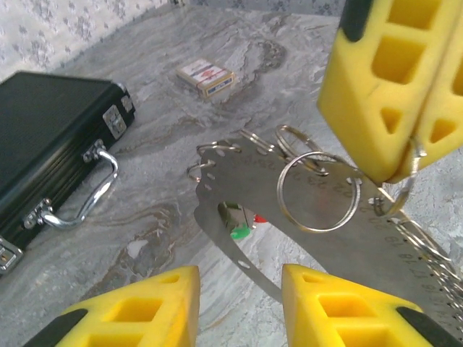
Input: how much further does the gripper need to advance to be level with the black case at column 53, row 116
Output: Approximately 27.1 centimetres
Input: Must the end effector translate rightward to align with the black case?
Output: No
